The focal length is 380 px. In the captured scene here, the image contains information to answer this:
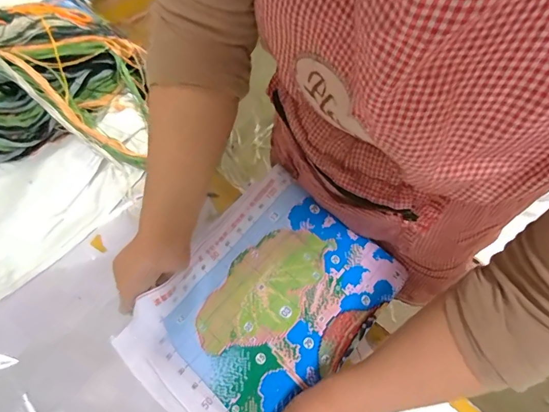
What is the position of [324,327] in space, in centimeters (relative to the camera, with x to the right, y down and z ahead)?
(5.9, 14.5, 44.2)

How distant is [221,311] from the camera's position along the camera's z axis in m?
0.464

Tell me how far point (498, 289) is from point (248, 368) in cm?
27.9

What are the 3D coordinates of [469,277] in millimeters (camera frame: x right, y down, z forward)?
(158, 58, 304)

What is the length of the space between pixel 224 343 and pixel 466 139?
13.91 inches

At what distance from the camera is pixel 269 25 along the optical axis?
26.2 cm

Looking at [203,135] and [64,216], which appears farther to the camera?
[64,216]

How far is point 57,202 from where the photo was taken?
0.543 metres

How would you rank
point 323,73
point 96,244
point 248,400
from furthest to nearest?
point 96,244
point 248,400
point 323,73

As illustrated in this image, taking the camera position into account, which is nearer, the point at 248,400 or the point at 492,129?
the point at 492,129

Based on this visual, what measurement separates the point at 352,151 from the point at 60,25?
53.1 centimetres

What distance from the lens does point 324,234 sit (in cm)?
49.6

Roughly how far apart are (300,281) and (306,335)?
64 millimetres

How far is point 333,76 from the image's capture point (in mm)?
248

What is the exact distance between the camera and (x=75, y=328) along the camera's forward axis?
0.492 metres

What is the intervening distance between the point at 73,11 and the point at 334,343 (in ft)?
2.244

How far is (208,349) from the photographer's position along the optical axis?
0.448 m

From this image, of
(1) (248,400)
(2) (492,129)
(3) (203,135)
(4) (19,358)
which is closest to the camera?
(2) (492,129)

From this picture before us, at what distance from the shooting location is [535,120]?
0.604ft

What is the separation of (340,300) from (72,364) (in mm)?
349

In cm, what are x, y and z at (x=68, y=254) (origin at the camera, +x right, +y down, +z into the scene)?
(-29.0, 6.9, 52.8)

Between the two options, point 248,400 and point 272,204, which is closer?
point 248,400

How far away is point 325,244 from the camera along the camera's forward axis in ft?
1.600
